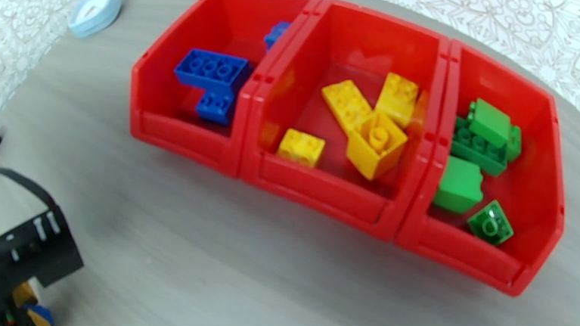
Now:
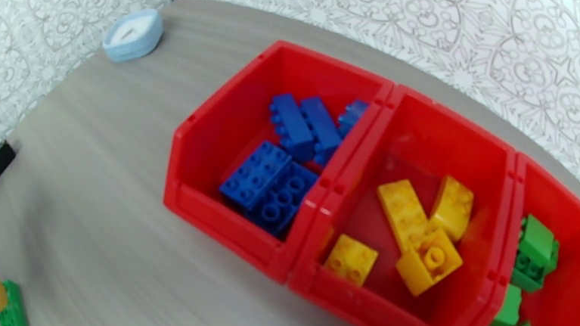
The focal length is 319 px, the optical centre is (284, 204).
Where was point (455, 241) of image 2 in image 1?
[401, 125]
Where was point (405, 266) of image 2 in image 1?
[353, 150]
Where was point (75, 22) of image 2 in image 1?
[41, 13]
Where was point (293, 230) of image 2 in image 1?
[235, 123]
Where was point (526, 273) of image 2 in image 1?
[486, 154]
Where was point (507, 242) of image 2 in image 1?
[444, 109]
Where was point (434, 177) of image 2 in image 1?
[380, 78]
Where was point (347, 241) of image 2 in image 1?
[293, 134]
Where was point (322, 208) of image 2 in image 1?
[255, 96]
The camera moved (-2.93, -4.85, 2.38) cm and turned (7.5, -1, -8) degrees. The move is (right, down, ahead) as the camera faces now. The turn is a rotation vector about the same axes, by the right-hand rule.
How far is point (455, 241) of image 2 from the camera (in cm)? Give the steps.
In image 1: (401, 125)
Lens distortion: too large to triangulate
Depth by eye ≈ 23.8 cm
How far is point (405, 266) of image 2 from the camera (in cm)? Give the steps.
In image 1: (353, 150)
Lens distortion: too large to triangulate
Depth by eye ≈ 22.1 cm
